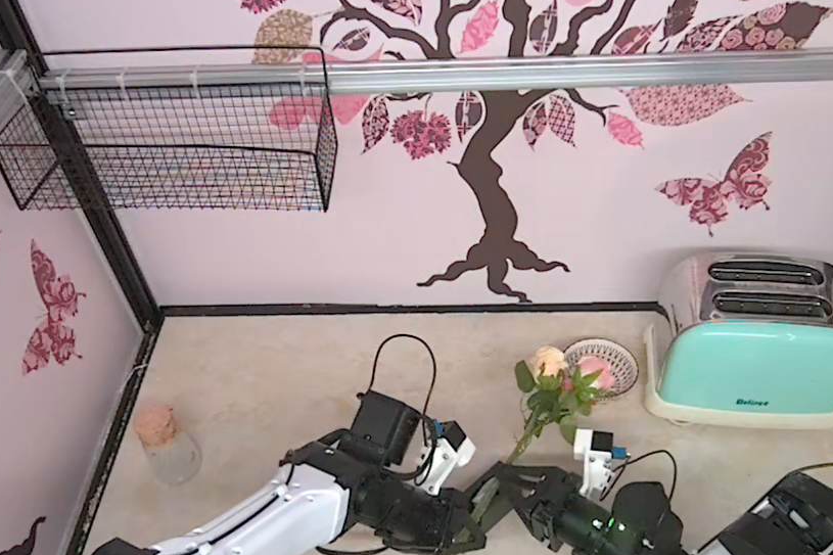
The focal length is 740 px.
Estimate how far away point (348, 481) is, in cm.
63.5
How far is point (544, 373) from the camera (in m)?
0.990
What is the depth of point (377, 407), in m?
0.734
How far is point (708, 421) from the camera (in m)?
1.076
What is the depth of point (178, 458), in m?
0.998
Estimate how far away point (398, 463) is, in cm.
75.0
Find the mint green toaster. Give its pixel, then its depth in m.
(739, 354), 1.006 m
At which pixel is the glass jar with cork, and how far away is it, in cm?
(174, 457), 98.8 cm
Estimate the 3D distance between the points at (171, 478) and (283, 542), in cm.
53.7
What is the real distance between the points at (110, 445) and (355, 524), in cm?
63.7
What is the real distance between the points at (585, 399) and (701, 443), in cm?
19.5
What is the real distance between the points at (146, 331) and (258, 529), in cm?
83.5
